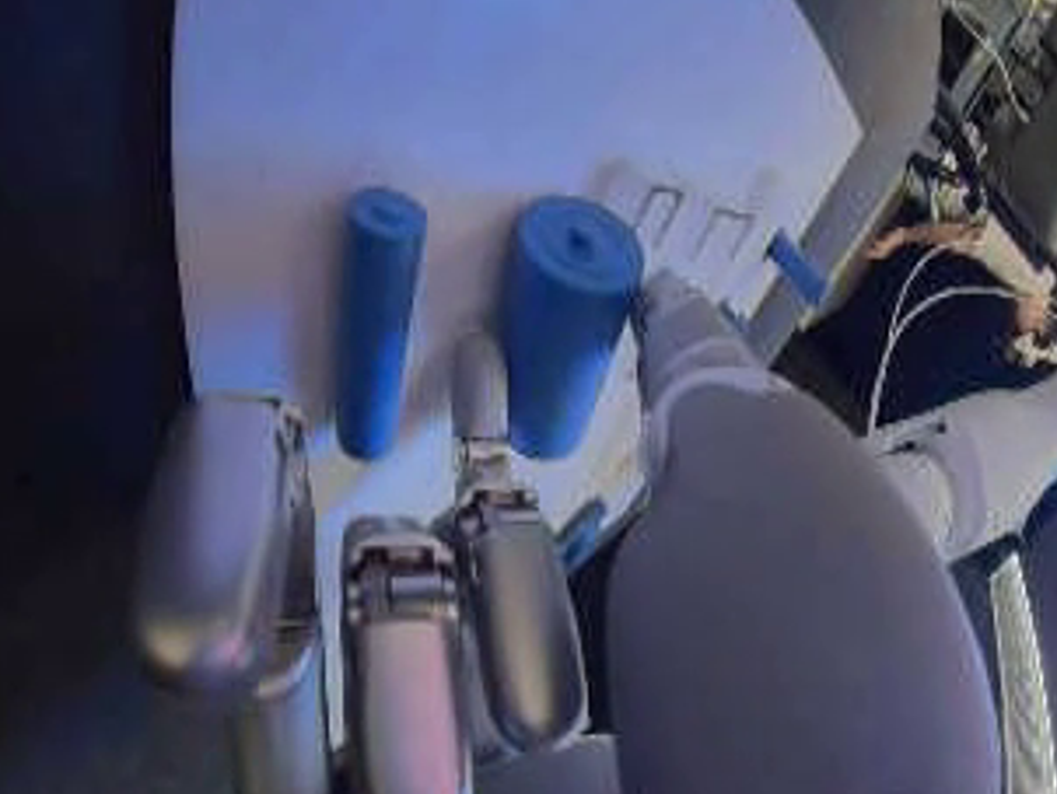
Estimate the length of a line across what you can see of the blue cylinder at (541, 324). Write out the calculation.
Real span ≈ 3.0 cm
Edge pixels: (503, 317), (613, 339)
Apparent span = √((613 − 503)² + (339 − 317)²) = 112 px
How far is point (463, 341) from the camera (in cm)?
12.6
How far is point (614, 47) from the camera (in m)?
0.096
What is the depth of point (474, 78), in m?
0.078
